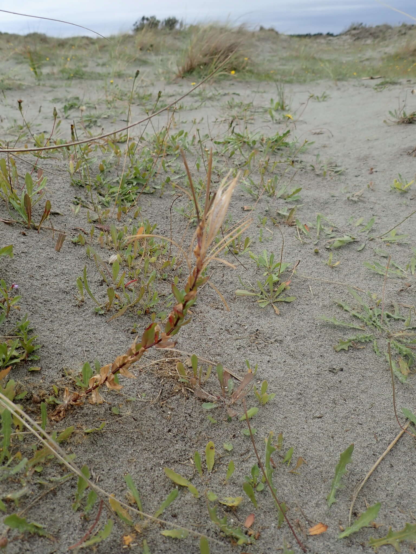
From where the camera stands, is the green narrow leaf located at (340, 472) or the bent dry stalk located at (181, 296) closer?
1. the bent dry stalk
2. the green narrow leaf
1
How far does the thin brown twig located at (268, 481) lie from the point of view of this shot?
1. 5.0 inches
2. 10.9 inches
2
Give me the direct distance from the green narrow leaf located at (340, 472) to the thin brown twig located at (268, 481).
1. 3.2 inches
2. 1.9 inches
2
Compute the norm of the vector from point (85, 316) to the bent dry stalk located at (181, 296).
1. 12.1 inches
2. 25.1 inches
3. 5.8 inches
3
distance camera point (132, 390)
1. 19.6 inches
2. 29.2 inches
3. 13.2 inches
3
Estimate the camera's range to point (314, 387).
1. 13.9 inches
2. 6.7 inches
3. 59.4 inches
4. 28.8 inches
1
